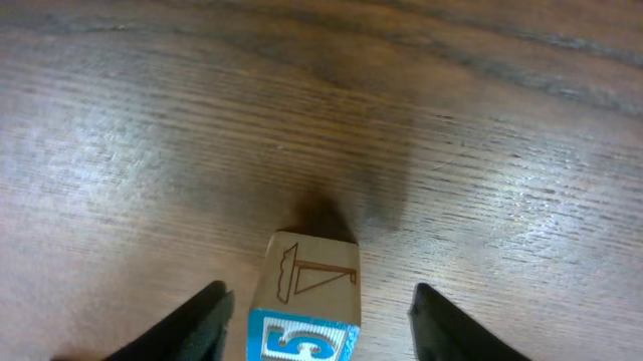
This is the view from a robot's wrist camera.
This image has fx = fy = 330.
* **est. distance the surface at <151, 183> to the surface at <360, 147> (inches):** 2.7
* **deeper object, the surface at <360, 147> vs the surface at <95, 250>:** surface at <95, 250>
* **the surface at <29, 179> observed depth (inches):** 4.3
* **the surface at <151, 183> distance from viewpoint (inches):** 4.1
* **nearest pick (the surface at <222, 257>, the surface at <289, 53>):** surface at <289, 53>
